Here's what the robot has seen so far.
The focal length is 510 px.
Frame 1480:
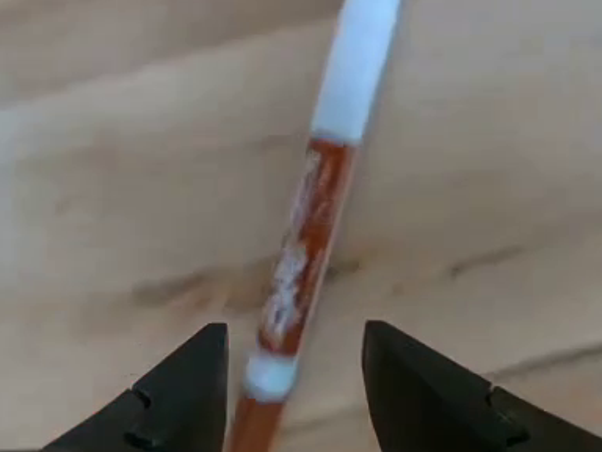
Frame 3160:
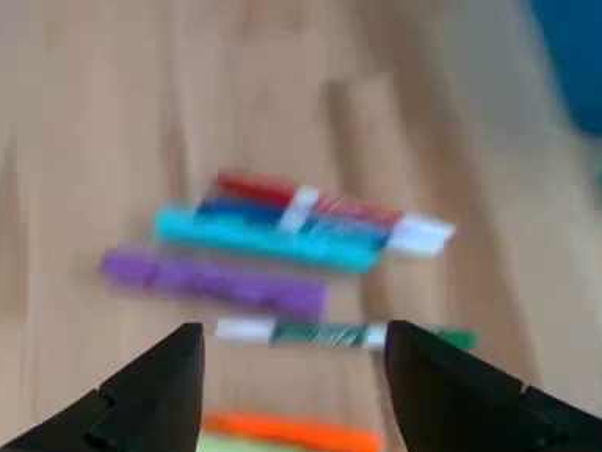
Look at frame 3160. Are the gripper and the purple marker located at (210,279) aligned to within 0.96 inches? nope
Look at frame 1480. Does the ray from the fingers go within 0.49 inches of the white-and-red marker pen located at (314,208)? nope
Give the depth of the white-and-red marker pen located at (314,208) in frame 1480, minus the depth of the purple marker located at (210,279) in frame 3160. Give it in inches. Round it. -6
